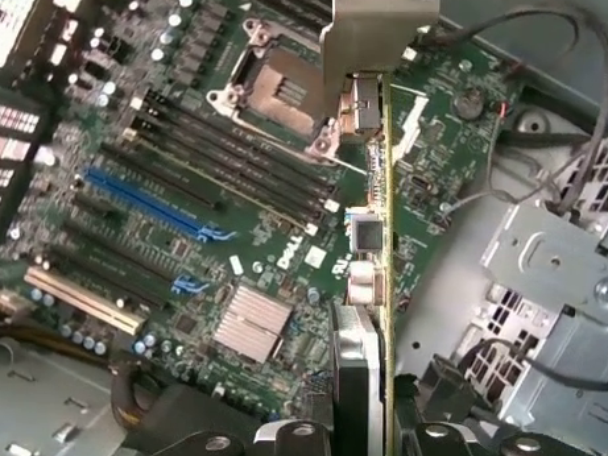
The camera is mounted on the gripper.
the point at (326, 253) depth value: 37.4 cm
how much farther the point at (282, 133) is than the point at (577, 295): 8.0 cm
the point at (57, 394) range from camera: 32.6 cm
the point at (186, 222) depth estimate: 36.7 cm
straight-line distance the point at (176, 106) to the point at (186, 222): 8.1 cm
